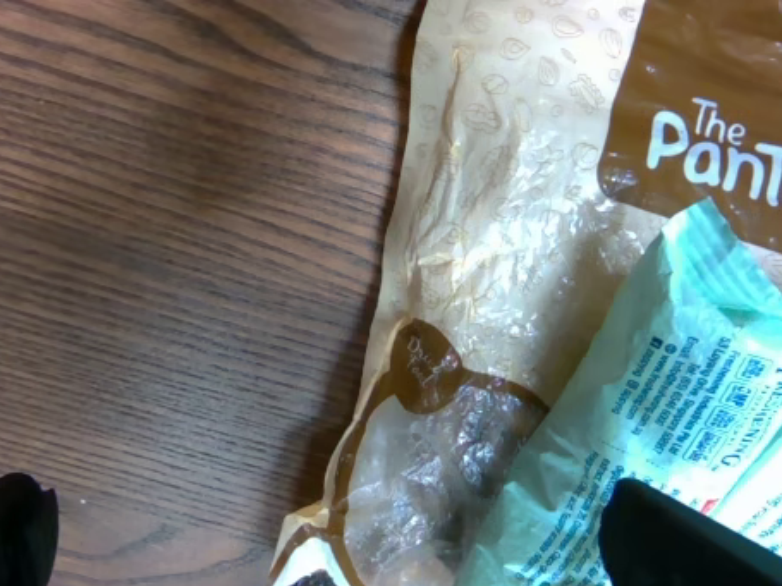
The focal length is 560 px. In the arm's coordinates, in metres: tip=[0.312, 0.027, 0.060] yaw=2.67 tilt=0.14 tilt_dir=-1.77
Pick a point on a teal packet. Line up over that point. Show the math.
Teal packet: at (702, 409)
Spot straight below the gripper: (319, 350)
Error right in the image ≈ 0.066 m
Error up in the image ≈ 0.019 m (measured in the arm's xy plane; from this camera angle, the point appears below the landing spot)
Image right, in the arm's axes = (cos(yaw), sin(yaw)) = (cos(2.67), sin(2.67)) = (-0.891, 0.454)
Image up, in the arm's axes = (-sin(yaw), cos(yaw)) = (-0.454, -0.891)
Move = error right · image right + error up · image up = 0.066 · (-0.891, 0.454) + 0.019 · (-0.454, -0.891) = (-0.067, 0.013) m
Target = tip + move = (0.312, 0.027) + (-0.067, 0.013) = (0.245, 0.040) m
Length of the move = √((-0.067)² + 0.013²) = 0.068 m
Lined up before moving (within 0.02 m)? 0.068 ≥ 0.02, so no
